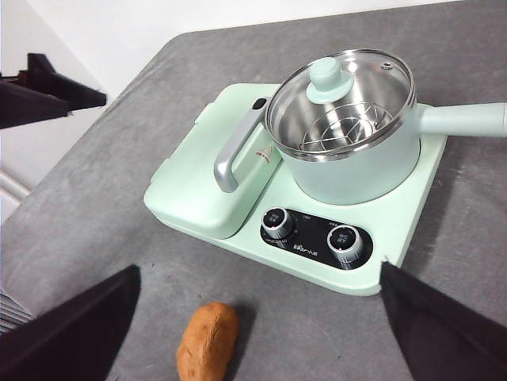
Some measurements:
- Which direction, left or right in the image, do you nudge the potato to move it farther from the knob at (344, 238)? Format: JSON
- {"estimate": "left"}
- An arm moving in from the image's left side grabs the first object it reaches horizontally. Which is it, the potato or the lid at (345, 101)? Format: JSON
- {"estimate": "the potato"}
- Which side of the frame should the arm head for if it wants to touch the lid: right or left? Format: JSON
- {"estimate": "right"}
- If you rotated this photo by 180 degrees, would the lid be the higher of the two, compared with the potato? Format: JSON
- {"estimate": "no"}
- Standing equally far from each, which of the lid or the knob would call for the longer focal length to fill the shot? Format: JSON
- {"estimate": "the knob"}
